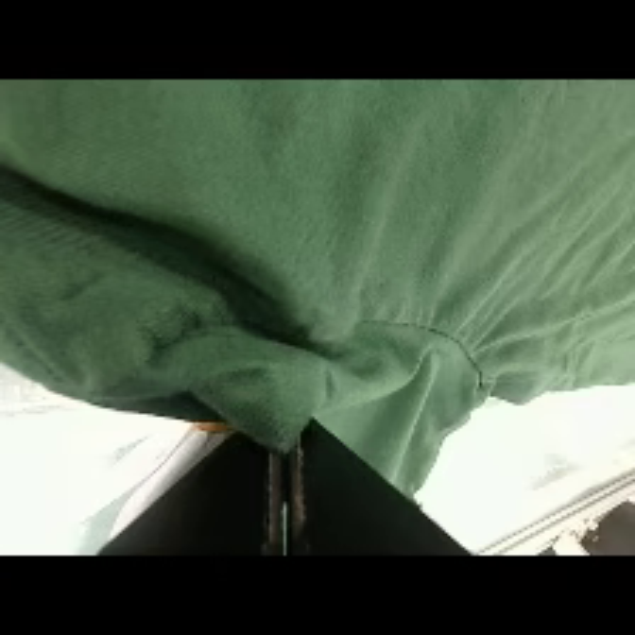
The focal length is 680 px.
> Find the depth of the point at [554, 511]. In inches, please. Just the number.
21
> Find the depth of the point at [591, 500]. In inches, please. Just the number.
23
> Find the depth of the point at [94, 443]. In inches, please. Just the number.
7
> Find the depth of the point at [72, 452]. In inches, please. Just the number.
7
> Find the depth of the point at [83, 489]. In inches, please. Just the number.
7
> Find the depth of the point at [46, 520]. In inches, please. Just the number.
7
